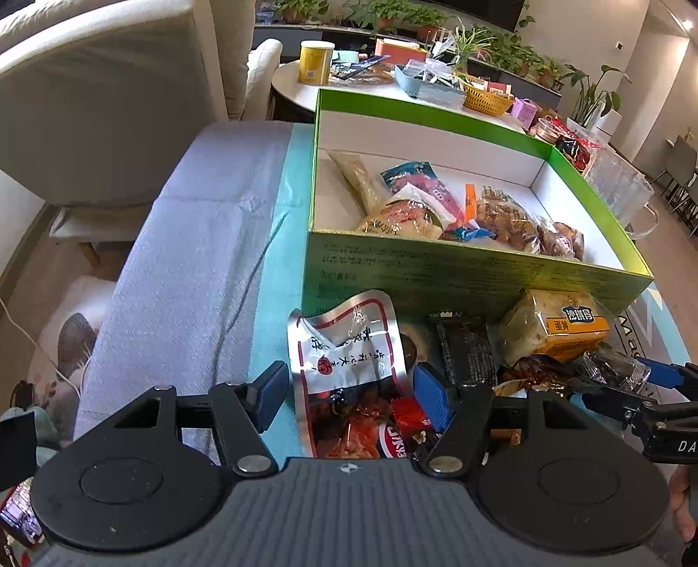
**Note to self: check how much farther the yellow canister at column 315, row 62 is from the camera than point column 472, row 172. (Unit: mm) Leave out the unit.**
335

**Note to self: check how much farther the yellow woven basket at column 487, row 101 is from the camera than point column 560, row 165. (Unit: mm) Leave out the unit.**
484

**Note to self: check how much farther point column 521, row 44 is from the camera than point column 285, row 282. (Unit: mm) Leave out the unit.**
1553

**Note to self: check how much farther point column 538, row 104 is from the camera than the blue tray at column 425, row 85. (Unit: mm) Leave out the unit.**
1302

**Note to self: check how much farther point column 290, row 25 is from the camera than point column 480, row 401. (Unit: mm) Leave out the unit.**
1481

